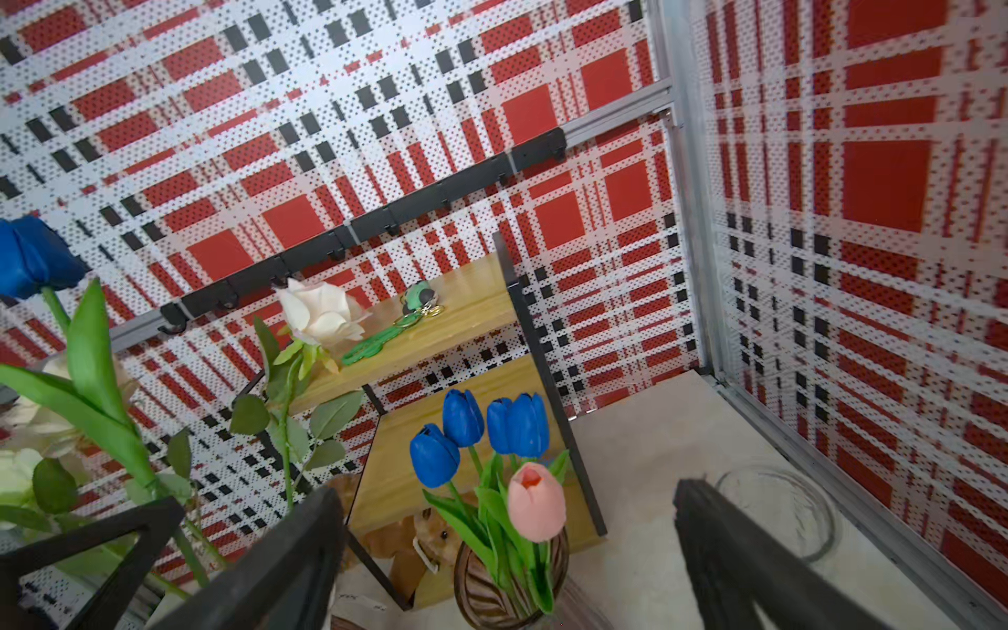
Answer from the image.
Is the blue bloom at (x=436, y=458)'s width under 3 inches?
yep
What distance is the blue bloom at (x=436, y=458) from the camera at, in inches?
11
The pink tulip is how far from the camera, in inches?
8
